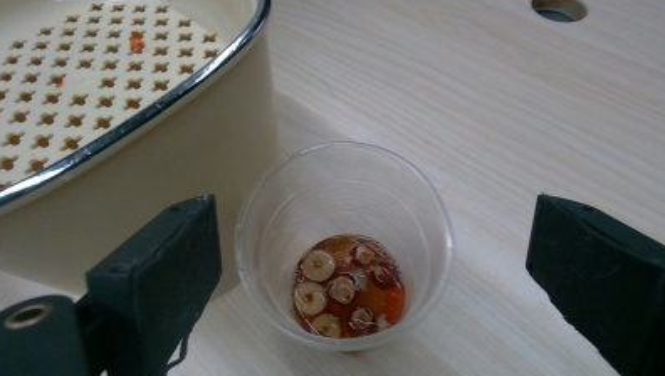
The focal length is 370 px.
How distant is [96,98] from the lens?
0.14m

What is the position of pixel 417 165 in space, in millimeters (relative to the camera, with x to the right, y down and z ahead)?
(57, -15, 244)

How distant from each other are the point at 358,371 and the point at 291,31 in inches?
11.19

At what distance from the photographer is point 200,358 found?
0.610 feet

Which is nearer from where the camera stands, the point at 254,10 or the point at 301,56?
the point at 254,10

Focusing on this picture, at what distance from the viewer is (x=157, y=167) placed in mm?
118

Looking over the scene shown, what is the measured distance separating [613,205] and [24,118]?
30.7cm

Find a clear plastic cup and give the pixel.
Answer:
[346,245]

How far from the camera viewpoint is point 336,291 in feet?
0.56

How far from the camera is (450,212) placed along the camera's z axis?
224mm

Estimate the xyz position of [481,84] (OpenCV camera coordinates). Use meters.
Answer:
(0.117, -0.082, 0.284)

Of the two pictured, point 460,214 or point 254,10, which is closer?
point 254,10

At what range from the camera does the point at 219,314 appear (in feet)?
0.65

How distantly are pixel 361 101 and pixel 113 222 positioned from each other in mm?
200

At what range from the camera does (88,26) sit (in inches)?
6.72

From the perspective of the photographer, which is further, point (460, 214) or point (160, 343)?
point (460, 214)

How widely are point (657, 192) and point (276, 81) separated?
0.28 meters

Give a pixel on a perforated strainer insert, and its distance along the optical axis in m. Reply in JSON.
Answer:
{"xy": [111, 86], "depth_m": 0.151}

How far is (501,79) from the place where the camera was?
0.29 meters
